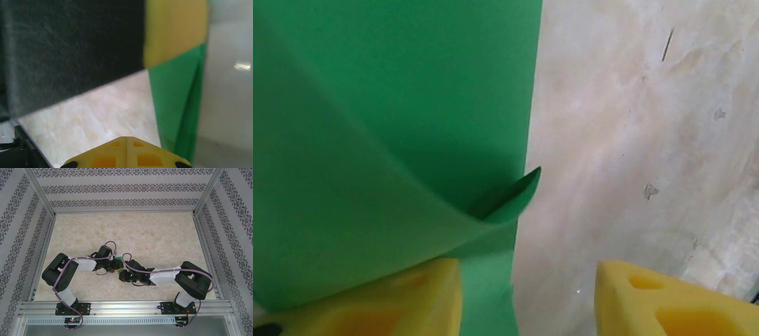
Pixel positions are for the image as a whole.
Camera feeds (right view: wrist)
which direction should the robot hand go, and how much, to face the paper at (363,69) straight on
left 0.9 inches; up 2.0 inches
